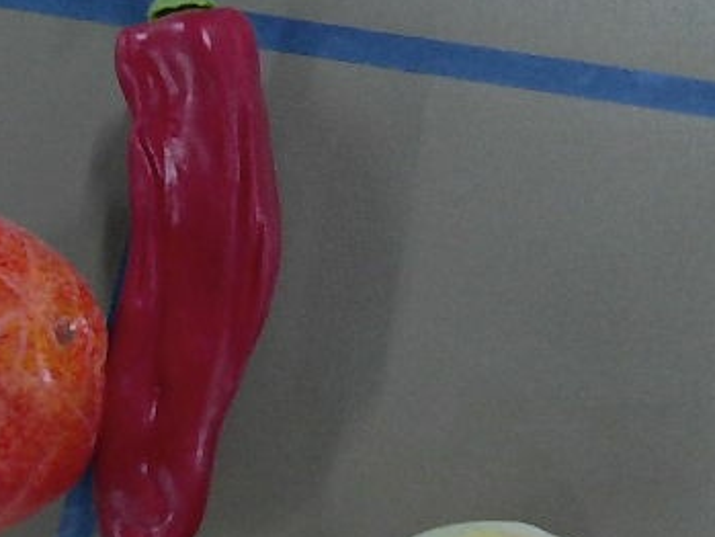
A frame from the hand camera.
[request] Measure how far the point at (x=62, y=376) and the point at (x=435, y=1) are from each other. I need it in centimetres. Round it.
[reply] 14 centimetres
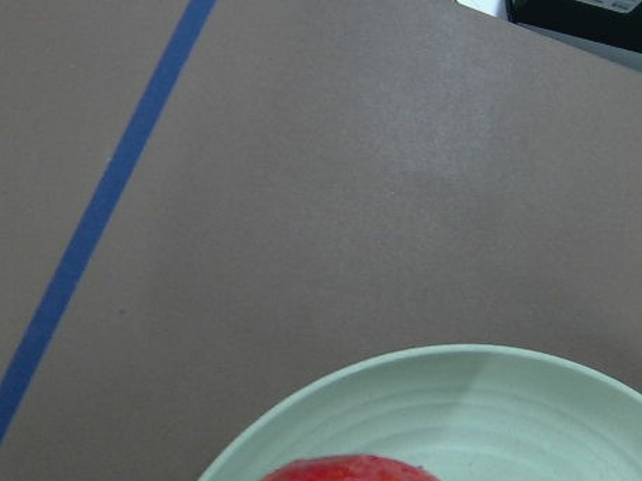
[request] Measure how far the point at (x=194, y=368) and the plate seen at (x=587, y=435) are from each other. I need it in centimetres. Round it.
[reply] 15 centimetres
